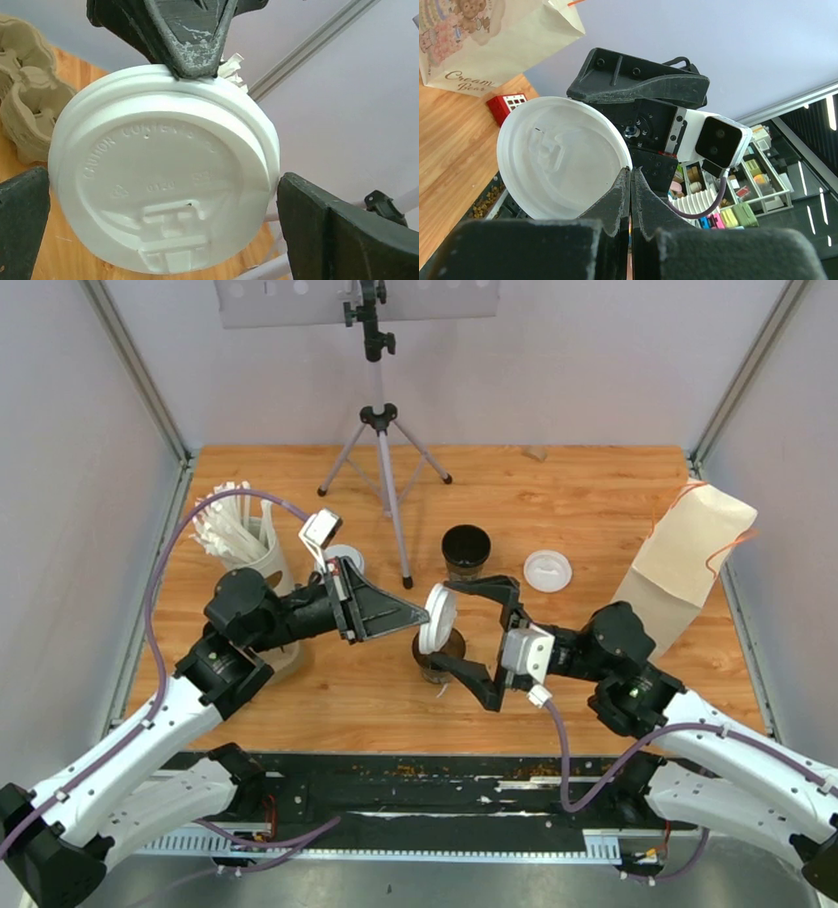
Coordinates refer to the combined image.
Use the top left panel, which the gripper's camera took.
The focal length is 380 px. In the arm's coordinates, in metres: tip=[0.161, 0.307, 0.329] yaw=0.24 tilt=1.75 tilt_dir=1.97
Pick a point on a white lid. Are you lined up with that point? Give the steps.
White lid: at (161, 171)
Where the gripper would land if lowered straight down: (162, 179)
Offset right in the picture ≈ -0.009 m
Offset up in the picture ≈ -0.011 m (measured parallel to the ground, though from here the point appears above the landing spot)
Picture right, in the arm's axes = (cos(yaw), sin(yaw)) = (cos(0.24), sin(0.24)) = (0.971, 0.238)
Picture up, in the arm's axes = (-sin(yaw), cos(yaw)) = (-0.238, 0.971)
Move = offset right × picture right + offset up × picture up = -0.009 × (0.971, 0.238) + (-0.011) × (-0.238, 0.971) = (-0.006, -0.013) m
New position = tip + move = (0.161, 0.307) + (-0.006, -0.013) = (0.155, 0.294) m
Length of the move = √((-0.006)² + (-0.013)²) = 0.014 m
Lined up (within 0.02 m)? 0.014 < 0.02, so yes
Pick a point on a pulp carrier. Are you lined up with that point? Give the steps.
Pulp carrier: at (14, 90)
Where the gripper would land if lowered straight down: (162, 179)
Offset right in the picture ≈ -0.063 m
Offset up in the picture ≈ 0.290 m
Picture right, in the arm's axes = (cos(yaw), sin(yaw)) = (cos(0.24), sin(0.24)) = (0.971, 0.238)
Picture up, in the arm's axes = (-sin(yaw), cos(yaw)) = (-0.238, 0.971)
Move = offset right × picture right + offset up × picture up = -0.063 × (0.971, 0.238) + 0.290 × (-0.238, 0.971) = (-0.130, 0.267) m
New position = tip + move = (0.161, 0.307) + (-0.130, 0.267) = (0.031, 0.574) m
Length of the move = √((-0.130)² + 0.267²) = 0.297 m
Lined up (within 0.02 m)? 0.297 ≥ 0.02, so no
